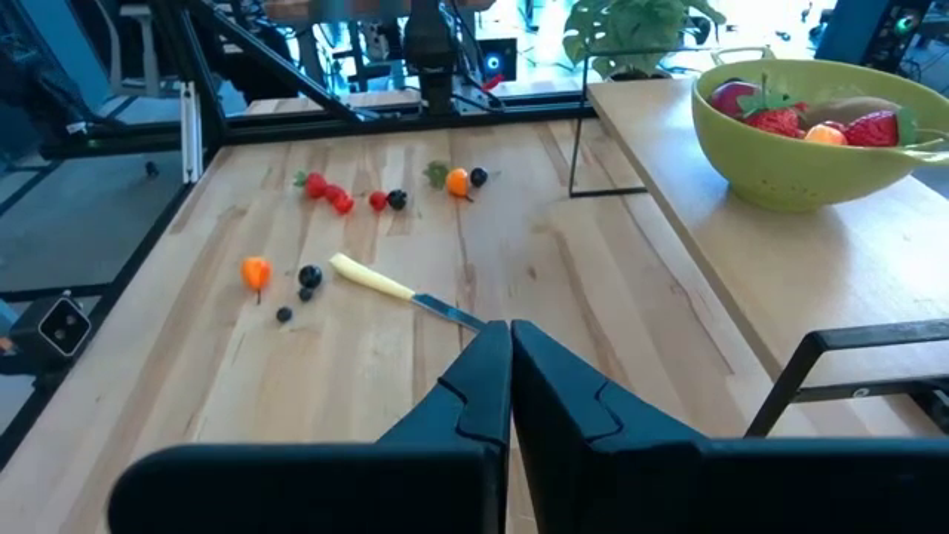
Which of these is nearer to the robot's fingertips: the bowl at 792,175 or the knife at 353,272?
=> the bowl
